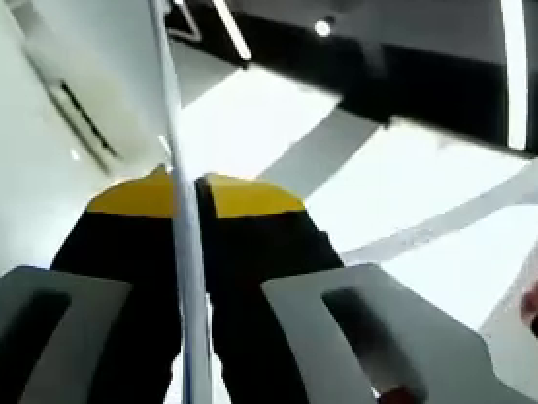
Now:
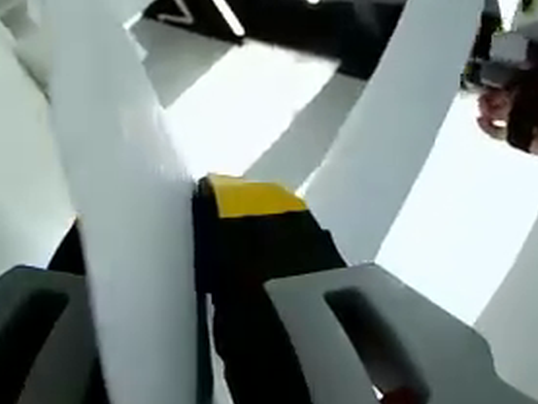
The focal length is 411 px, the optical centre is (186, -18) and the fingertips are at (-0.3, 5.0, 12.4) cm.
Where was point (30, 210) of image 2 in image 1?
[28, 210]
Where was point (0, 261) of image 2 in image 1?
[0, 261]
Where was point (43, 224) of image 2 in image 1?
[41, 225]
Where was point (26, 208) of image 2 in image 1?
[24, 208]
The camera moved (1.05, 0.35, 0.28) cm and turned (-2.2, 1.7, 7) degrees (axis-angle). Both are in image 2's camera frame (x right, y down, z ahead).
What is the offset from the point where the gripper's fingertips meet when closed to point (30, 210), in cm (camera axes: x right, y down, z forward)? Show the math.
Match in image 1: (28, 210)
Lens distortion: too large to triangulate
Depth ≈ 21.3 cm
Right of the camera ≈ -9.7 cm
Down from the camera ≈ 14.2 cm
Offset = (right, down, depth) − fingertips = (-9.7, 14.2, 21.3) − (-0.3, 5.0, 12.4) = (-9.4, 9.2, 8.9) cm
If I closed now, would that point be between the fingertips? no
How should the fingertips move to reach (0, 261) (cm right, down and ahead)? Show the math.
Match in image 1: (0, 261)
Lens distortion: too large to triangulate
Depth ≈ 13.2 cm
Right of the camera ≈ -8.0 cm
Down from the camera ≈ 12.0 cm
Offset = (right, down, depth) − fingertips = (-8.0, 12.0, 13.2) − (-0.3, 5.0, 12.4) = (-7.7, 7.0, 0.8) cm
If I closed now, would that point be between the fingertips? no
